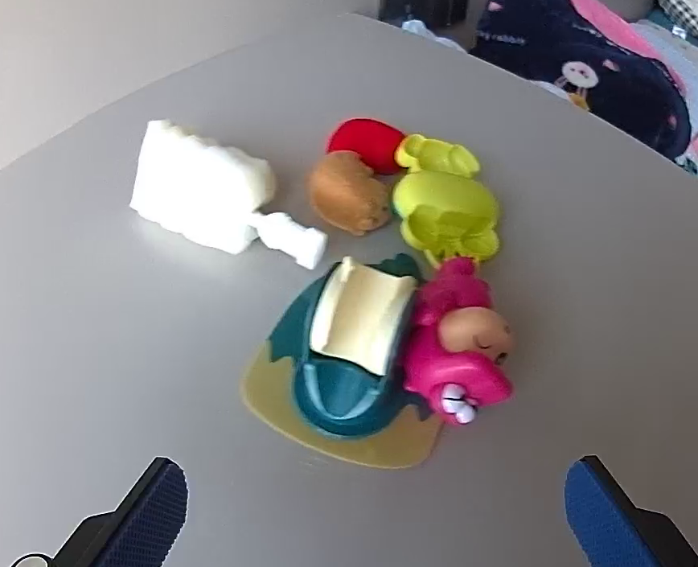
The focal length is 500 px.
What is the depth value of the point at 318,106?
=> 33.6 centimetres
How far is the point at 367,158 from where the picture was taken?
=> 26.9 centimetres
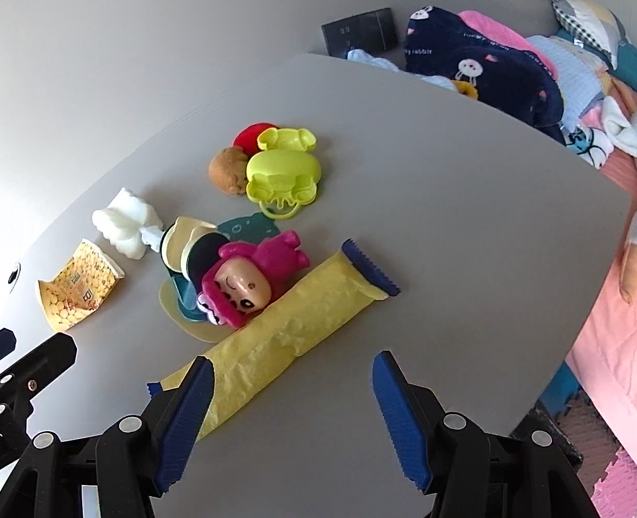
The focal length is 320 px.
What is the depth value of the point at 180,180?
=> 29.5 centimetres
How far is the point at 435,103 from where the picture was taken?
=> 28.3 centimetres
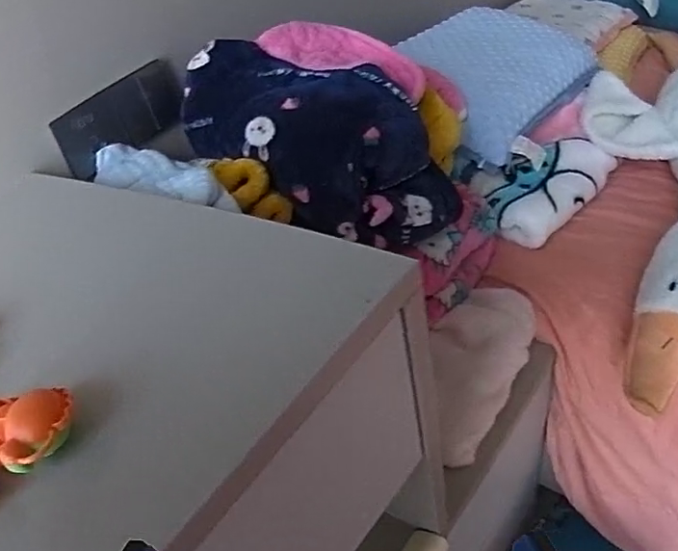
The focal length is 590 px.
What is the depth value of the point at 7,166?
=> 58.2 centimetres
How far is the point at 468,324 from where the picture was taken?
=> 64.9 centimetres
